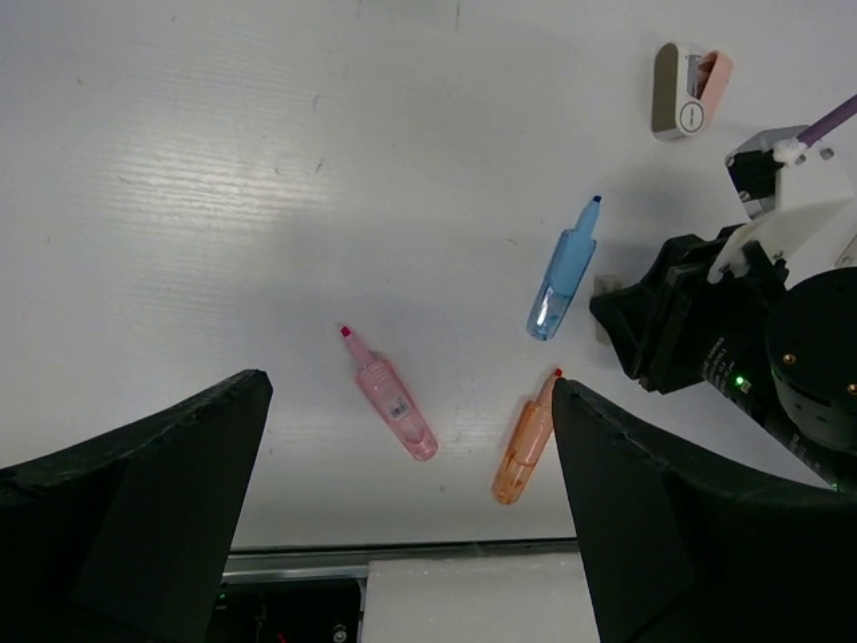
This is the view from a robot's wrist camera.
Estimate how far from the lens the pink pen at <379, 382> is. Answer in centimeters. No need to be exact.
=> approx. 37 centimeters
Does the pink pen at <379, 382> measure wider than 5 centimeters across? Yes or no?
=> no
